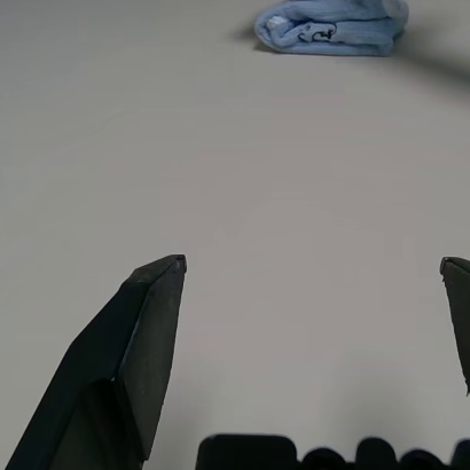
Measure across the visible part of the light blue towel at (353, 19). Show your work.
Actual size ≈ 16.3 cm
Edges: (257, 19), (407, 19)
Size in the image = 407 − 257 = 150 px
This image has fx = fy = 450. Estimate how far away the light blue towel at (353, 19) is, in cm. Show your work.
Distance from the camera = focal length × actual size ÷ size in the image = 450 × 16.3 ÷ 150 = 48.9 cm
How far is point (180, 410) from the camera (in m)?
0.191
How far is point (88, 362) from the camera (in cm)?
7.7
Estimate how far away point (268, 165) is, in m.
0.332
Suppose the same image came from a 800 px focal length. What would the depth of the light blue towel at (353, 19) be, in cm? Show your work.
Distance from the camera = focal length × actual size ÷ size in the image = 800 × 16.3 ÷ 150 = 86.9 cm
